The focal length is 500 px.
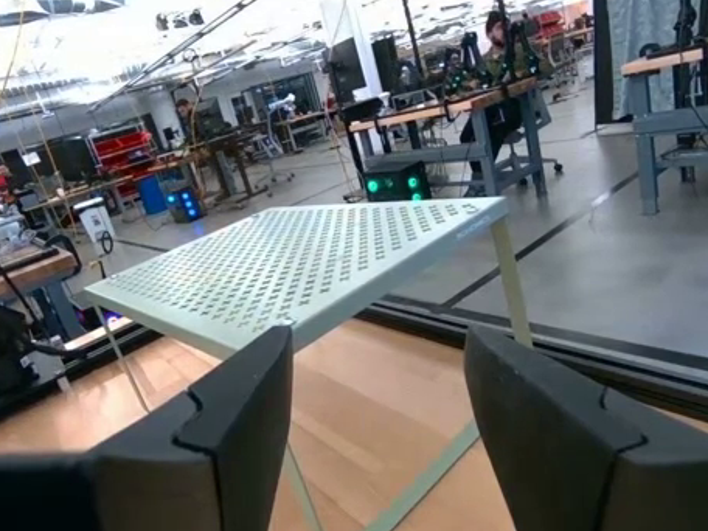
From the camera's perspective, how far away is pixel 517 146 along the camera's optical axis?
3.77 meters

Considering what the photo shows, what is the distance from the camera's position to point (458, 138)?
11.953ft

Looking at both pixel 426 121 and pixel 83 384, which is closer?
pixel 83 384

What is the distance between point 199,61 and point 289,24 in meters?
0.87

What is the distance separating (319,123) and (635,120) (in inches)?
115.66

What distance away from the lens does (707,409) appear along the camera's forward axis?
32.7 centimetres

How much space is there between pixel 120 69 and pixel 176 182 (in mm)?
1049

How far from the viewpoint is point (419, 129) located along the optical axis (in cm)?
352.9

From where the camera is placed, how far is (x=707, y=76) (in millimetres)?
2489

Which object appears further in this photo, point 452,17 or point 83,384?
point 452,17

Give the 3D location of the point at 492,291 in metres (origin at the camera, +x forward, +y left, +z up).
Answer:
(2.325, -0.633, -0.117)

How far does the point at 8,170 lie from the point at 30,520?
5.04m

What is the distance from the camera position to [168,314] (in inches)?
12.87

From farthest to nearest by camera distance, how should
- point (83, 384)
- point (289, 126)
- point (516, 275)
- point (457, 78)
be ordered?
point (289, 126) > point (457, 78) > point (83, 384) > point (516, 275)

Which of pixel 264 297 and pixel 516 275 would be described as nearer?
pixel 264 297

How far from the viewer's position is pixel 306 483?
1.209ft

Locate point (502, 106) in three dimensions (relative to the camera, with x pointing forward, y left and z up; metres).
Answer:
(3.498, -1.022, 1.099)

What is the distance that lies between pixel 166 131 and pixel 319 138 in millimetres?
1432

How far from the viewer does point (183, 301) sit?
34.2cm

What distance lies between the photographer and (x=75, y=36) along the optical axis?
399.7 cm

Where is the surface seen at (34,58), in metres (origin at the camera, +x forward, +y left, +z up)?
(3.929, 2.568, 1.668)

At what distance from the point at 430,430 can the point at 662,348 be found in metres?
1.71

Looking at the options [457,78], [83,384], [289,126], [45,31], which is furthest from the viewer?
[289,126]
